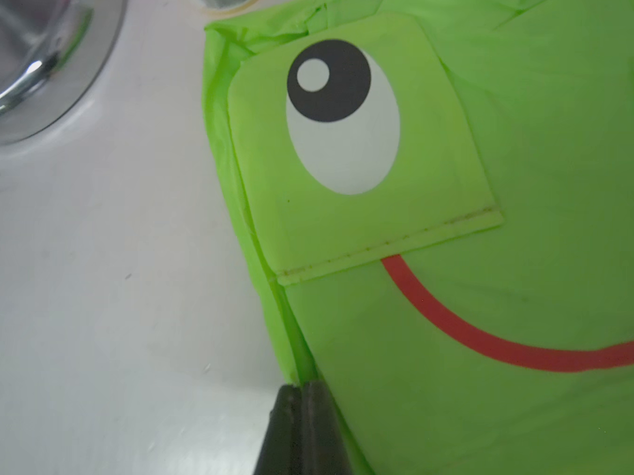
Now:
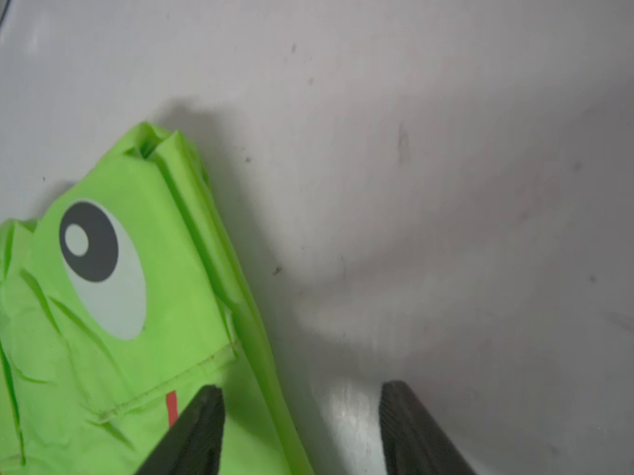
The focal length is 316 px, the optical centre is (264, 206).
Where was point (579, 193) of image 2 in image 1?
out of view
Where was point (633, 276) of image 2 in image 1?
out of view
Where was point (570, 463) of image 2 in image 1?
out of view
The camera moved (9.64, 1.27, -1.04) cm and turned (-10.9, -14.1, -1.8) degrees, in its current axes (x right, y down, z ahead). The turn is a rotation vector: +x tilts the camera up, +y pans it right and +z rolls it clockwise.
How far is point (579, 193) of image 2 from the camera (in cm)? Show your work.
Match in image 1: out of view, so can't triangulate
Estimated depth ≈ 8.0 cm
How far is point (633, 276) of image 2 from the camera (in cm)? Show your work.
Match in image 1: out of view, so can't triangulate
Estimated depth ≈ 7.7 cm
